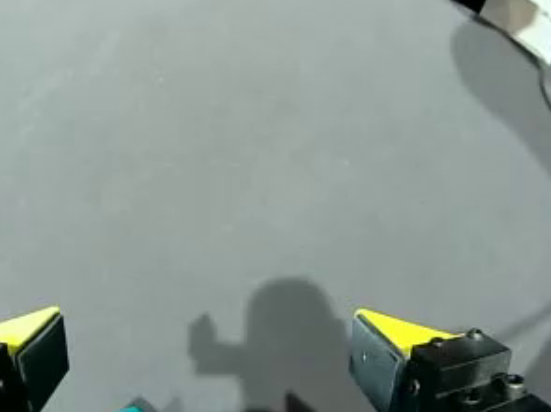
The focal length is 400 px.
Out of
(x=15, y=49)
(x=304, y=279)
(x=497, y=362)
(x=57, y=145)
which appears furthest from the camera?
(x=15, y=49)

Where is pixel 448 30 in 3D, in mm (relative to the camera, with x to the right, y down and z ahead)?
(232, -219, 444)

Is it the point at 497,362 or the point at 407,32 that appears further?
the point at 407,32

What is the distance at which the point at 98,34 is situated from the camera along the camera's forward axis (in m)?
0.432

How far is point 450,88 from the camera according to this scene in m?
0.413

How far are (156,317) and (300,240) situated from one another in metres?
0.144

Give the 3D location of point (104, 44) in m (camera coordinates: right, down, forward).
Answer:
(-0.209, -0.199, 0.427)

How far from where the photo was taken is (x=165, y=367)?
31.1 centimetres

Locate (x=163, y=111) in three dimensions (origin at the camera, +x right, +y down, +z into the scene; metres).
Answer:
(-0.116, -0.099, 0.394)

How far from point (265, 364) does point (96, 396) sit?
0.500ft

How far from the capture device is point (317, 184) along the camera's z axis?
371mm

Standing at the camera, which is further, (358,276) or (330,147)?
(330,147)

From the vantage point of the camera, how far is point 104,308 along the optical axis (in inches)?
12.82

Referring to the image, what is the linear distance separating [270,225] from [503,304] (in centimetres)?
24.4

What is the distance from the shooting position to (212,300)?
0.333 metres

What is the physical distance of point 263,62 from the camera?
1.372 ft

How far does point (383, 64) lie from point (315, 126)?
11.9cm

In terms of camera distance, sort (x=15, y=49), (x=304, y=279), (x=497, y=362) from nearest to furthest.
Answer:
1. (x=497, y=362)
2. (x=304, y=279)
3. (x=15, y=49)

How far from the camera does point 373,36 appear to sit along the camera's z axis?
43.5 cm

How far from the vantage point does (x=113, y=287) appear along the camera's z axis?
332mm

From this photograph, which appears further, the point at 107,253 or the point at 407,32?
the point at 407,32

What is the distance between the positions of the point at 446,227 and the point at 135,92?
0.353 m

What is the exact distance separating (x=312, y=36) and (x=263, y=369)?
0.359 meters
